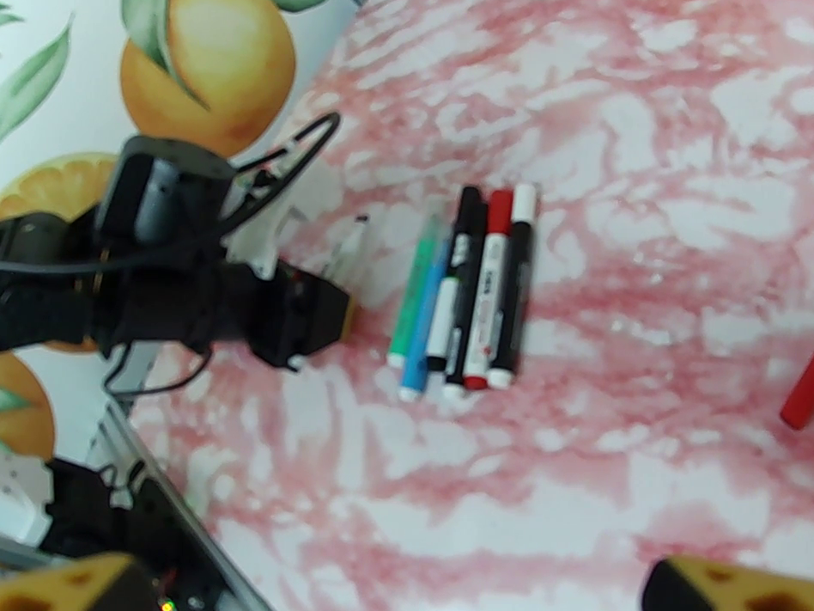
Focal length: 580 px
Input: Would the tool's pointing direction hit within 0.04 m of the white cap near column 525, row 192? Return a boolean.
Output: False
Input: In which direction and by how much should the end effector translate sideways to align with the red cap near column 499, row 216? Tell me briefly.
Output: Estimate: 0.067 m right.
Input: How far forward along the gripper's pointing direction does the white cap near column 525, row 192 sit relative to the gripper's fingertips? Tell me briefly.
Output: Approximately 0.327 m.
